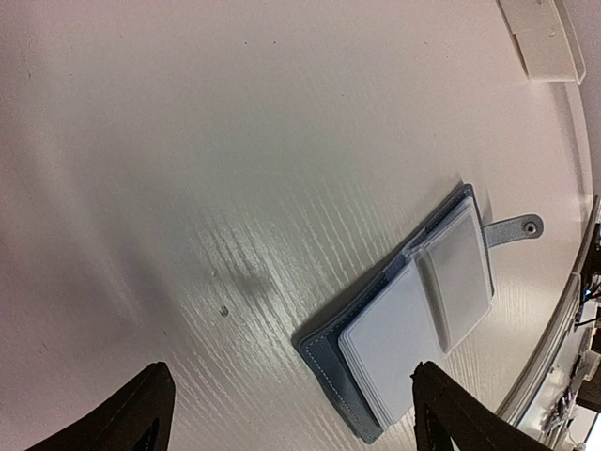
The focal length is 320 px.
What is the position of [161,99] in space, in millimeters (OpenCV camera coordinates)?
(-50, -46, 110)

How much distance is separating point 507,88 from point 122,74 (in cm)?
31.3

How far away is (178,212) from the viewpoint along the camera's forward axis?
11.7 centimetres

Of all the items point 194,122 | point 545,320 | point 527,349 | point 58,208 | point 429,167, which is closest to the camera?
point 58,208

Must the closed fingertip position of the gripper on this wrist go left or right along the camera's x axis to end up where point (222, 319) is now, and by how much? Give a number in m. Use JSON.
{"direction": "left", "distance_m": 0.029}

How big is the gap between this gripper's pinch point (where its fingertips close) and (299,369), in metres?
0.058

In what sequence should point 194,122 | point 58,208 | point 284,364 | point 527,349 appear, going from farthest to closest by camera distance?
point 527,349, point 284,364, point 194,122, point 58,208

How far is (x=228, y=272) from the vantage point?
5.03 inches

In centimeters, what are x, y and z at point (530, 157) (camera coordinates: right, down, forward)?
(25.1, -6.6, 27.0)

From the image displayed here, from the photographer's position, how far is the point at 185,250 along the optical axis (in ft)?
0.391

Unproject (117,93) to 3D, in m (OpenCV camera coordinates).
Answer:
(-0.065, -0.047, 0.102)

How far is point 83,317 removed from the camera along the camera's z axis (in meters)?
0.100

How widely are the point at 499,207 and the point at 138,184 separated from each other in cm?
26.3

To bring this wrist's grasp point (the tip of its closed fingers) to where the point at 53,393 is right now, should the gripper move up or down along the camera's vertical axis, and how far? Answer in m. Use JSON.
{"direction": "down", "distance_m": 0.018}

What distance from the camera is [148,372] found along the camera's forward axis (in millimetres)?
83

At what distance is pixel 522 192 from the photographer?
260 millimetres

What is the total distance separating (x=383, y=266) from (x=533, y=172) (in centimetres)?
25.0

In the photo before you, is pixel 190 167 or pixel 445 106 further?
pixel 445 106

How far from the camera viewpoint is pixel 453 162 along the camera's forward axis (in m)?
0.195

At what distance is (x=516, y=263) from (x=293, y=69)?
27.8cm

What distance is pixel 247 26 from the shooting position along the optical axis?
0.124 metres

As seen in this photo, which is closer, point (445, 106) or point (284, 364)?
point (284, 364)

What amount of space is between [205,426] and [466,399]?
11.5 cm

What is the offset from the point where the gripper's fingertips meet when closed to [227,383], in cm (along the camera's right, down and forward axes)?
(-2.9, 2.1, 3.7)

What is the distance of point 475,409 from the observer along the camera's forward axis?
2.45 inches

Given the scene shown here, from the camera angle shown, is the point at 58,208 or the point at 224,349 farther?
the point at 224,349

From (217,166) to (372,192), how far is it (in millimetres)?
81
